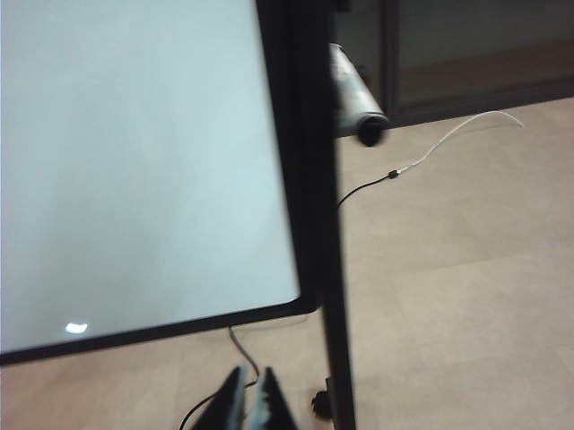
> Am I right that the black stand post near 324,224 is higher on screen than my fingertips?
yes
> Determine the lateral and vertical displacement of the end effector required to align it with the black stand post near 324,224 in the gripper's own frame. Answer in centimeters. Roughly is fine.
right 3 cm / down 7 cm
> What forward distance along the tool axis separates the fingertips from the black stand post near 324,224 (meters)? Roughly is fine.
0.17 m
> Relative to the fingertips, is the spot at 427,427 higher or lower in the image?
lower
